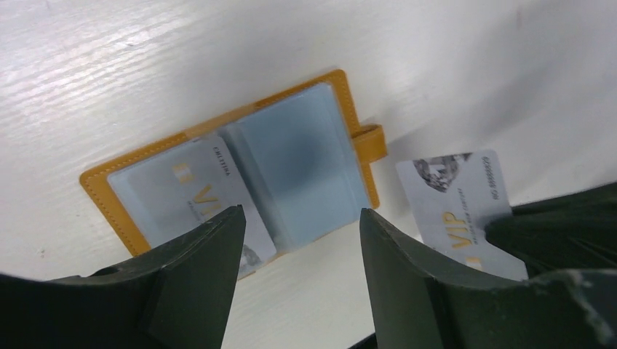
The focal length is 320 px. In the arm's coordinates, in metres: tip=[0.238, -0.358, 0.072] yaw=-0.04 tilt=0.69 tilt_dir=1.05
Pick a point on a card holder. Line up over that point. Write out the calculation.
Card holder: pixel (298, 150)
Spot straight below the gripper: (278, 184)
Error right in the picture: about 0.013 m
Error up in the picture: about 0.021 m
Picture right, in the arm's axes = (cos(yaw), sin(yaw)) = (cos(-0.04), sin(-0.04)) = (0.999, -0.040)
Picture up, in the arm's axes = (-sin(yaw), cos(yaw)) = (0.040, 0.999)
Move = error right * picture right + error up * picture up = 0.013 * (0.999, -0.040) + 0.021 * (0.040, 0.999) = (0.014, 0.020) m
New position = tip + move = (0.238, -0.358) + (0.014, 0.020) = (0.252, -0.338) m
Distance to move = sqrt(0.014^2 + 0.020^2) = 0.024 m
Lined up to begin with (within 0.02 m)? 0.024 >= 0.02, so no
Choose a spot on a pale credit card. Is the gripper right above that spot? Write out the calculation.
Pale credit card: pixel (452, 183)
Spot straight below the gripper: (278, 184)
Error right in the picture: about 0.084 m
Error up in the picture: about 0.007 m
Picture right, in the arm's axes = (cos(yaw), sin(yaw)) = (cos(-0.04), sin(-0.04)) = (0.999, -0.040)
Picture up, in the arm's axes = (-sin(yaw), cos(yaw)) = (0.040, 0.999)
Move = error right * picture right + error up * picture up = 0.084 * (0.999, -0.040) + 0.007 * (0.040, 0.999) = (0.084, 0.004) m
New position = tip + move = (0.238, -0.358) + (0.084, 0.004) = (0.322, -0.354) m
Distance to move = sqrt(0.084^2 + 0.004^2) = 0.084 m
Lined up (within 0.02 m)? 0.084 >= 0.02, so no
